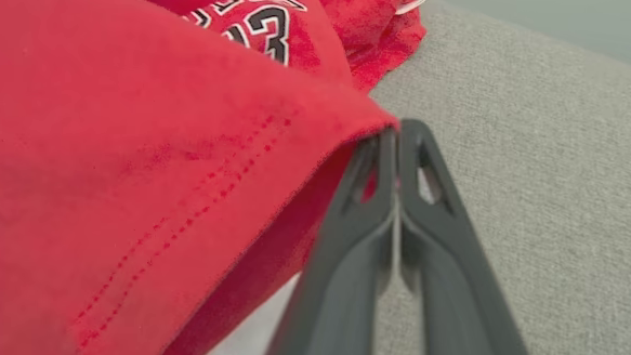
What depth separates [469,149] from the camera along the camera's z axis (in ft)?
0.715

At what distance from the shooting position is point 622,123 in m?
0.245

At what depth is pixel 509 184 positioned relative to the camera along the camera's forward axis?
0.209m

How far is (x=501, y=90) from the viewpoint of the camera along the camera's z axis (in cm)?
24.6

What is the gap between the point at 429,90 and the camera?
0.779 ft

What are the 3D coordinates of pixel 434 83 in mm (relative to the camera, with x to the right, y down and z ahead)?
(56, -44, 242)

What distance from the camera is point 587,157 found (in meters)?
0.225

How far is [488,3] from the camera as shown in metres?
0.586

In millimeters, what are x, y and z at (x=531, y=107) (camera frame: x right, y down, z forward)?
(103, -33, 241)

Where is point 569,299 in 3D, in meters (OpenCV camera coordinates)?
(0.088, 0.043, 0.182)

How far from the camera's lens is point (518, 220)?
19.9cm

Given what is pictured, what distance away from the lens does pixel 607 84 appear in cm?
26.7
